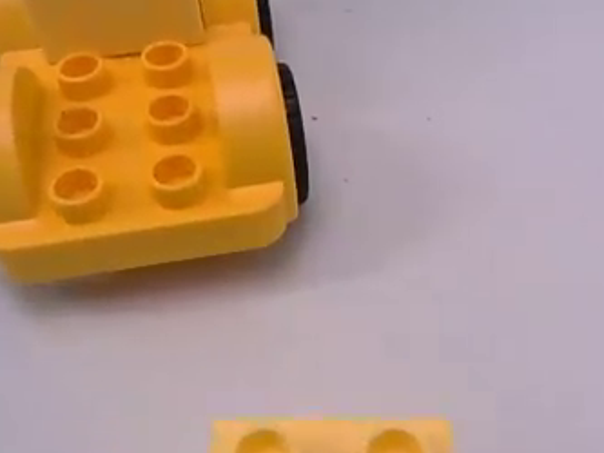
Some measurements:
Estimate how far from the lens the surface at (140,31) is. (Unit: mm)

About 141 mm

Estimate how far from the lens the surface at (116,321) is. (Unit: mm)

About 127 mm

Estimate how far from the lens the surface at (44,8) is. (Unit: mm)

About 135 mm

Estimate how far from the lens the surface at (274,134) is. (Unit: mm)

About 120 mm

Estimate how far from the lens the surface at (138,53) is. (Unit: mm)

About 144 mm

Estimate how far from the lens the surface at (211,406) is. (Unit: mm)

About 115 mm

